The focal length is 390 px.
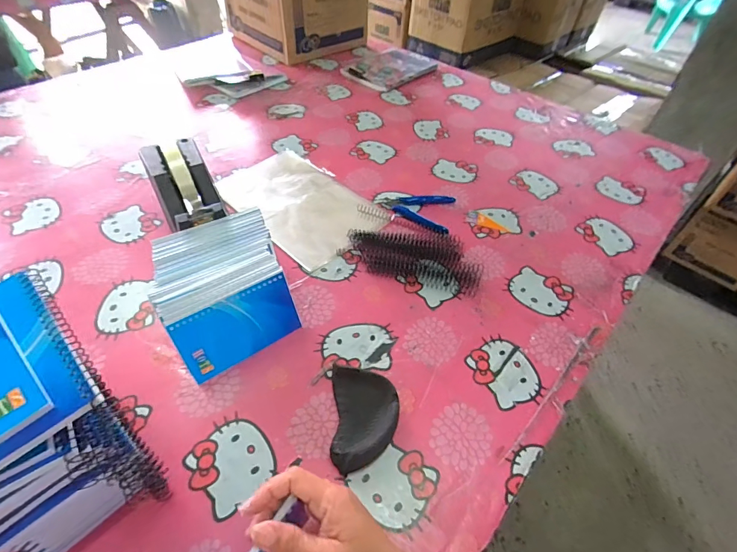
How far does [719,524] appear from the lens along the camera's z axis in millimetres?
1079

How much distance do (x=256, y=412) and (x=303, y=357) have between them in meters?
0.077

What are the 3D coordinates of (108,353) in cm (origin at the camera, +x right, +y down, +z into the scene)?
(-29.9, 9.0, 44.4)

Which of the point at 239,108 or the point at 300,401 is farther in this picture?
the point at 239,108

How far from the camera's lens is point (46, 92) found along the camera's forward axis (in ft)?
2.795

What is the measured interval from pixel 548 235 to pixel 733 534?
1.162 m

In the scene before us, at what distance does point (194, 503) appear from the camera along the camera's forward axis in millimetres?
350

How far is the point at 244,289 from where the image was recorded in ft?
1.376

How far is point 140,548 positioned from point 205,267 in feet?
0.863

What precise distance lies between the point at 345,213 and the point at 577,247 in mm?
362

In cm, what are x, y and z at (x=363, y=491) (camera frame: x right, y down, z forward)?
(-0.4, 20.3, 36.2)

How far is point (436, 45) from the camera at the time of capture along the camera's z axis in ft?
6.079

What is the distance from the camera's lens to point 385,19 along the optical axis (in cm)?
205.1

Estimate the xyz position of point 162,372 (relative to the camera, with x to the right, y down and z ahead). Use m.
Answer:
(-0.229, 0.107, 0.429)

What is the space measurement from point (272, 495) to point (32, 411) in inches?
6.26

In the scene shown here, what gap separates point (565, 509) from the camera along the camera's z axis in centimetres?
106.3

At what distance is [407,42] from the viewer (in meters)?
1.973

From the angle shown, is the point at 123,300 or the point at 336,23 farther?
the point at 336,23

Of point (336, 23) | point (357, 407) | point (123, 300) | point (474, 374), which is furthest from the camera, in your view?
point (336, 23)

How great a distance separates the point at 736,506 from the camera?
1126 mm

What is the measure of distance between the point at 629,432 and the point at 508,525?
0.521 metres

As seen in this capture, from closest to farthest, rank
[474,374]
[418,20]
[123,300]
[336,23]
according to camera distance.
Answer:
[474,374] < [123,300] < [336,23] < [418,20]
